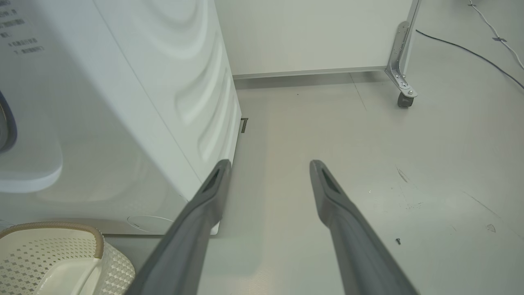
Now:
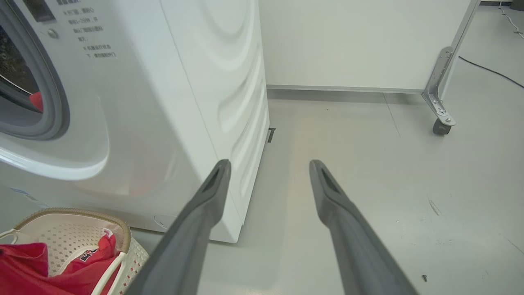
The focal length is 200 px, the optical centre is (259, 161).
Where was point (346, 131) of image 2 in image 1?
[317, 114]
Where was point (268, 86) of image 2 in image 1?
[235, 76]
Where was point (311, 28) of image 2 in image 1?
[270, 12]
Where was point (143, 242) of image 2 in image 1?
[120, 247]
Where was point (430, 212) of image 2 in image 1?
[399, 181]
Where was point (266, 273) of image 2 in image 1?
[249, 259]
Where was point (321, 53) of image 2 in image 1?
[283, 37]
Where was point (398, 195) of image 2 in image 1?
[369, 169]
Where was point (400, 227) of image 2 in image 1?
[373, 198]
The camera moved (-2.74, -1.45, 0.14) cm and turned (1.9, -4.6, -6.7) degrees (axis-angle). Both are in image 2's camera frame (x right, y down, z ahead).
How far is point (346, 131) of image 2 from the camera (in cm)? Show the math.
Same point in image 1: (317, 114)
Lens distortion: small
With the camera's turn undone = (317, 114) rotated by (-1.9, 4.6, 6.7) degrees = (339, 128)
Disparity in x = 339 - 346 = -7 px, too small to triangulate
Depth by eye ≈ 73.2 cm
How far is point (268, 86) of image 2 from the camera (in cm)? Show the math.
Same point in image 1: (235, 76)
Lens distortion: small
With the camera's turn undone = (235, 76) rotated by (-1.9, 4.6, 6.7) degrees = (261, 83)
Disparity in x = 261 - 268 = -7 px, too small to triangulate
Depth by eye ≈ 85.8 cm
